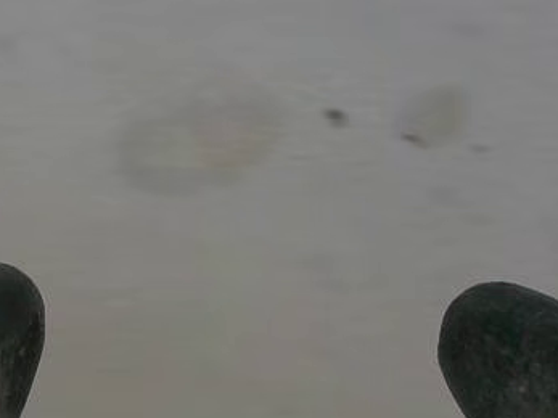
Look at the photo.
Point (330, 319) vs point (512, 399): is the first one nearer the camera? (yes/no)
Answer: No.
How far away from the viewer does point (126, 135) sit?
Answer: 12.2in.
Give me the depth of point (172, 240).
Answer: 12.8in.
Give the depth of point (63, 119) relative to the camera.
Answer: 12.3in.
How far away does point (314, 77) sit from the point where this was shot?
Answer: 11.4in.
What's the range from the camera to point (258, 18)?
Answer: 11.2in.
